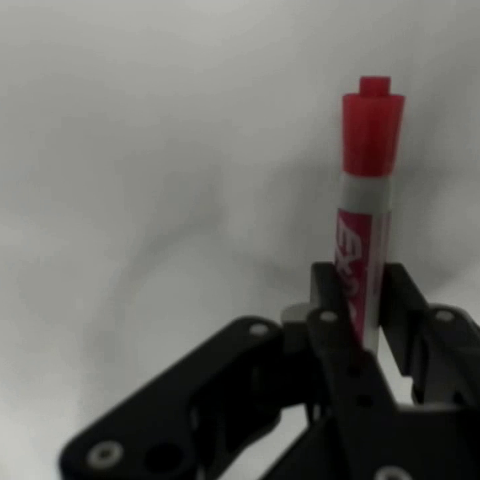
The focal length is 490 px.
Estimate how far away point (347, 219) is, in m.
0.153
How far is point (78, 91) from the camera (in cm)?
16.7
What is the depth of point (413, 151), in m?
0.184
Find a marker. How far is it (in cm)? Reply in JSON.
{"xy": [372, 107], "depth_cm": 13.6}
